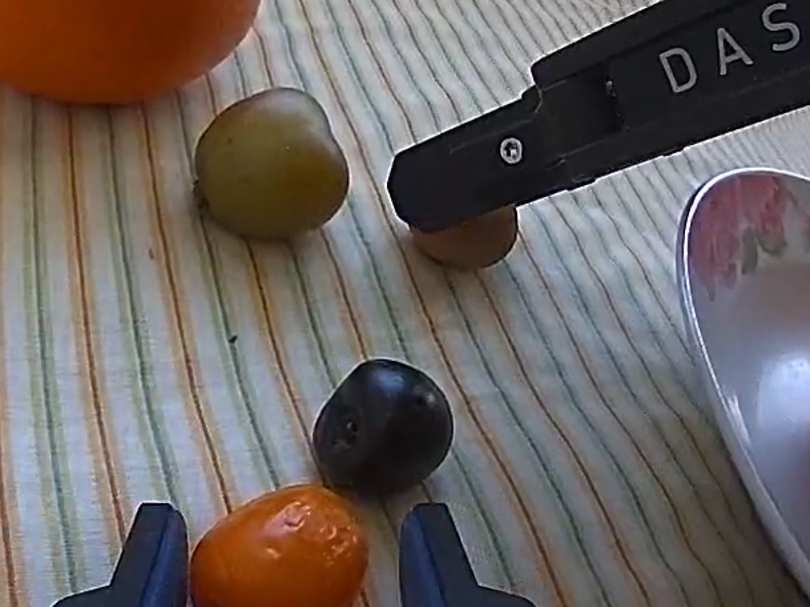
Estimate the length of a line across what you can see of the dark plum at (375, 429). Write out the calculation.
Real span ≈ 2.2 cm
Edge pixels: (328, 398), (435, 469)
Apparent span = √((435 − 328)² + (469 − 398)²) = 128 px
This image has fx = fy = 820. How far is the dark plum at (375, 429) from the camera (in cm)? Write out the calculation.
Distance from the camera = focal length × real span ÷ apparent span = 820 × 2.2 ÷ 128 = 14.1 cm
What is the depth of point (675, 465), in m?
0.166
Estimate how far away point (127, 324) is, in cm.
15.3
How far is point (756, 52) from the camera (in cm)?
8.4
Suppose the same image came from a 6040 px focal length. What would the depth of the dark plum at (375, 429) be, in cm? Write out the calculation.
Distance from the camera = focal length × real span ÷ apparent span = 6040 × 2.2 ÷ 128 = 103.8 cm
